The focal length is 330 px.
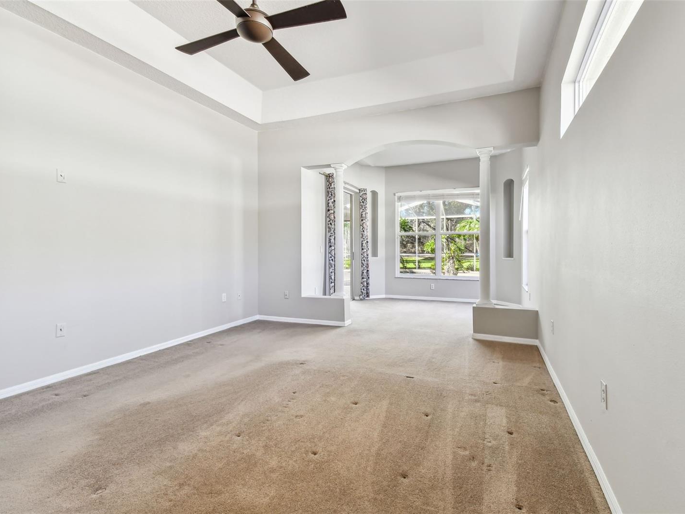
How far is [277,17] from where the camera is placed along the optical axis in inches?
95.5

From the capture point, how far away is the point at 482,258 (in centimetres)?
427

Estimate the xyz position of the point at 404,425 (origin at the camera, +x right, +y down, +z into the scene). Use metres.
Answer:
(0.40, 1.08, 2.10)

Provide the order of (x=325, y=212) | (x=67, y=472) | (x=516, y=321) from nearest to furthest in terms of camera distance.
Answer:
(x=67, y=472)
(x=516, y=321)
(x=325, y=212)

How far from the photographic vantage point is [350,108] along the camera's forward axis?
14.4 feet

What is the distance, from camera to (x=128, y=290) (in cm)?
352

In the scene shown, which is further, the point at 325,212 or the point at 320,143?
the point at 325,212

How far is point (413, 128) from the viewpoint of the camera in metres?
4.41

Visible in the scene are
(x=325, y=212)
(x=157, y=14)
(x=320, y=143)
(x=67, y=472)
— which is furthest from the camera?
(x=325, y=212)

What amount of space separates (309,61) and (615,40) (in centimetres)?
317

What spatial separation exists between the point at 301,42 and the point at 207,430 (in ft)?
12.4

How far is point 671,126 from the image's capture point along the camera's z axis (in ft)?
3.15

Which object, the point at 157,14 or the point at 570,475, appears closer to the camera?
the point at 570,475

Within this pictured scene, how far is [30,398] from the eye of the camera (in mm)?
2620

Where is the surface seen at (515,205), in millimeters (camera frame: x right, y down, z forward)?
(3268, -977, 6095)

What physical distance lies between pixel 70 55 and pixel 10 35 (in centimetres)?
40

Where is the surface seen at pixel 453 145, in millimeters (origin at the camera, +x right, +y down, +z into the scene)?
(1495, -1484, 4352)

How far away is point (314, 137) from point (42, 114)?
10.0 feet

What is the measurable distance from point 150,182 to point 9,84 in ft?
4.18

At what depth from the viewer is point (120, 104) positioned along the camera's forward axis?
3420 mm

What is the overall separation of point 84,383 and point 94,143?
2174mm

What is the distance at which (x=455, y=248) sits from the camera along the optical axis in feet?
24.3

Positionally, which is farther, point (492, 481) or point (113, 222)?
point (113, 222)
